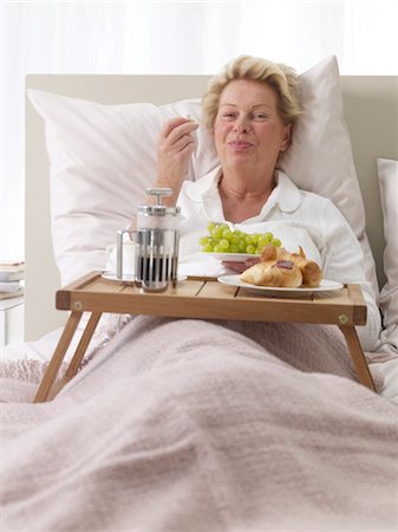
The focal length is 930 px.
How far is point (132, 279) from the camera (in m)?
1.806
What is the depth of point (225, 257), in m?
1.894
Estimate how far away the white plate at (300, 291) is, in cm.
169.7
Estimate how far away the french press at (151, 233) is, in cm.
171.0
